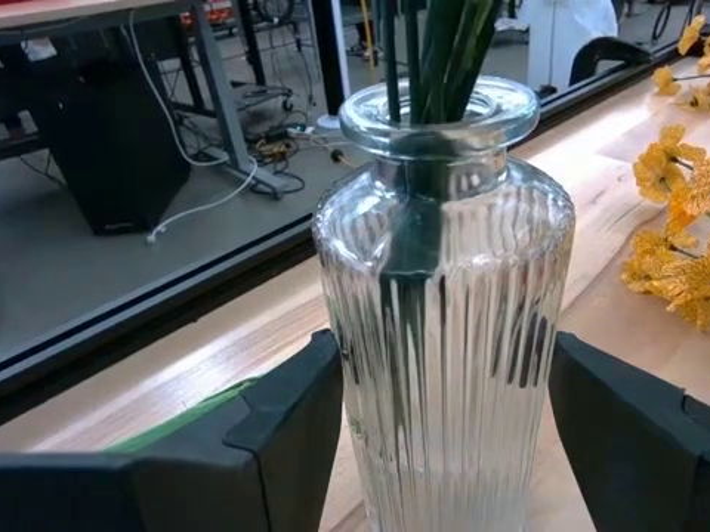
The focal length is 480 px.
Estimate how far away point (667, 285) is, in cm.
20.4
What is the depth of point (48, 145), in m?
1.828
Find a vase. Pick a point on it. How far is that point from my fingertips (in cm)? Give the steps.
Where the fingertips would meet: pixel (447, 353), depth ≈ 11.0 cm
Vase: pixel (444, 228), depth ≈ 7.9 cm
Forward = object depth − fingertip depth = 7.9 − 11.0 = -3.1 cm
Right of the fingertips ≈ -0.3 cm
Down from the fingertips ≈ -2.6 cm
Total distance = √(forward² + right² + down²) = √((-3.1)² + (-0.3)² + (-2.6)²) = 4.1 cm
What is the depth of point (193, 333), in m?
0.235
